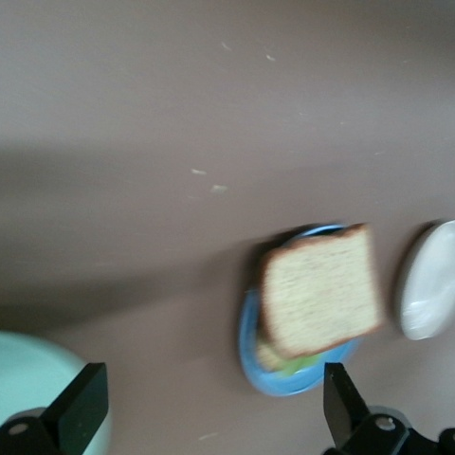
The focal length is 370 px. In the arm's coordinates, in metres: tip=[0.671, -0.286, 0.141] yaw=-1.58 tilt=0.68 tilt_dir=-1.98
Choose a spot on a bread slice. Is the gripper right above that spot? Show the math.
Bread slice: at (319, 296)
Where the gripper would land: (109, 265)
Gap right in the picture ≈ 0.198 m
Gap up in the picture ≈ -0.080 m
Picture right, in the arm's axes = (cos(yaw), sin(yaw)) = (cos(-1.58), sin(-1.58)) = (-0.009, -1.000)
Picture up, in the arm's axes = (-sin(yaw), cos(yaw)) = (1.000, -0.009)
Move = gap right × picture right + gap up × picture up = 0.198 × (-0.009, -1.000) + (-0.080) × (1.000, -0.009) = (-0.082, -0.197) m
New position = tip + move = (0.671, -0.286) + (-0.082, -0.197) = (0.589, -0.483) m
Length of the move = √((-0.082)² + (-0.197)²) = 0.213 m
Lined up (within 0.02 m)? 0.213 ≥ 0.02, so no
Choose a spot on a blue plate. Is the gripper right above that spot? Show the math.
Blue plate: at (276, 384)
Where the gripper would land: (109, 265)
Gap right in the picture ≈ 0.162 m
Gap up in the picture ≈ -0.194 m
Picture right, in the arm's axes = (cos(yaw), sin(yaw)) = (cos(-1.58), sin(-1.58)) = (-0.009, -1.000)
Picture up, in the arm's axes = (-sin(yaw), cos(yaw)) = (1.000, -0.009)
Move = gap right × picture right + gap up × picture up = 0.162 × (-0.009, -1.000) + (-0.194) × (1.000, -0.009) = (-0.195, -0.160) m
New position = tip + move = (0.671, -0.286) + (-0.195, -0.160) = (0.476, -0.446) m
Length of the move = √((-0.195)² + (-0.160)²) = 0.252 m
Lined up (within 0.02 m)? 0.252 ≥ 0.02, so no
